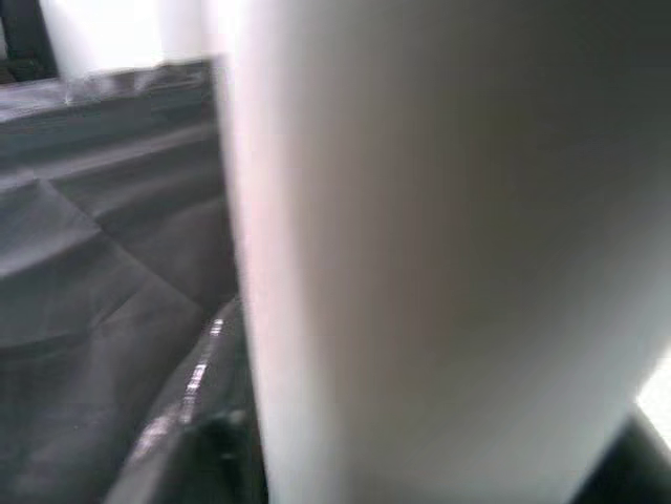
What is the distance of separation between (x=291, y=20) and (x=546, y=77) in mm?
27

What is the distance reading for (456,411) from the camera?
2.42 inches

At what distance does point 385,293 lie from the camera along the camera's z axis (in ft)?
0.18

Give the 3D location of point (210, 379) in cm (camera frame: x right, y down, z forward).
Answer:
(-1.9, 2.0, 6.4)

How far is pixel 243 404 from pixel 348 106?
4.4cm

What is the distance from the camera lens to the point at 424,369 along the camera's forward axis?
0.06 meters

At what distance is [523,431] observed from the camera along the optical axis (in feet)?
0.20

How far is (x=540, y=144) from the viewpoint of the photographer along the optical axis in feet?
0.15

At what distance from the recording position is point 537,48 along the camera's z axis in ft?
0.14

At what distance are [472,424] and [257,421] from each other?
0.104ft

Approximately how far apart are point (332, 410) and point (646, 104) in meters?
0.05

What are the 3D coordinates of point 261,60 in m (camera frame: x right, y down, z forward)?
(-0.008, -0.021, 0.047)

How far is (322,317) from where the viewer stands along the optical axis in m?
0.06

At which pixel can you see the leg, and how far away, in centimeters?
(419, 264), 5.2 centimeters

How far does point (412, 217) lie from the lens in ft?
0.16
